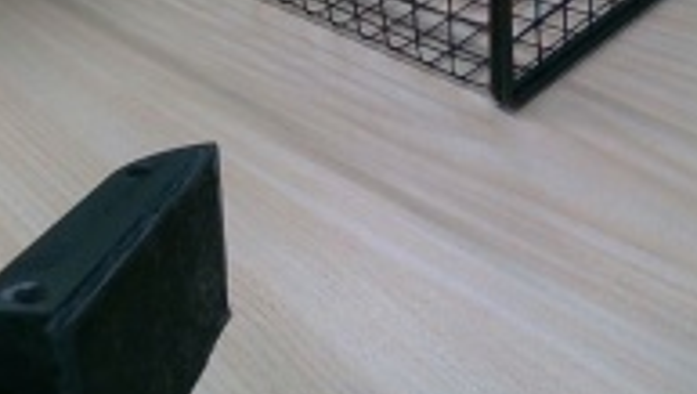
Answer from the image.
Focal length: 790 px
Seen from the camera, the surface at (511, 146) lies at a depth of 20.5cm.
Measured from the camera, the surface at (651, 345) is 15.4cm away.
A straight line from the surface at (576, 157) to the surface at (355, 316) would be 7.3cm long.
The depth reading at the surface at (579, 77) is 22.5cm.
